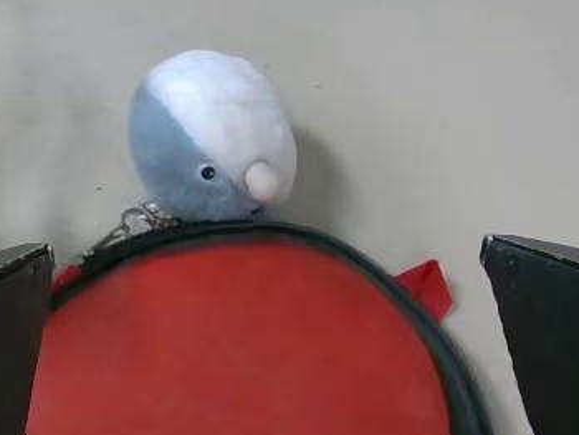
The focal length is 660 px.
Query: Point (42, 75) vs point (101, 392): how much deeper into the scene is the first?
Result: 12.0 centimeters
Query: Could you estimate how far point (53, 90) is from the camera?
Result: 35.0 centimeters
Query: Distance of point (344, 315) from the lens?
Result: 26.4 centimeters
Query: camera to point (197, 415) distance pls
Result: 23.7 centimeters
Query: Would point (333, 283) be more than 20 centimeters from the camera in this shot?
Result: yes
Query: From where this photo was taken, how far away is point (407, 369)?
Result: 25.0 centimeters
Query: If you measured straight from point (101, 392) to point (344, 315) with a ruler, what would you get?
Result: 9.8 centimeters
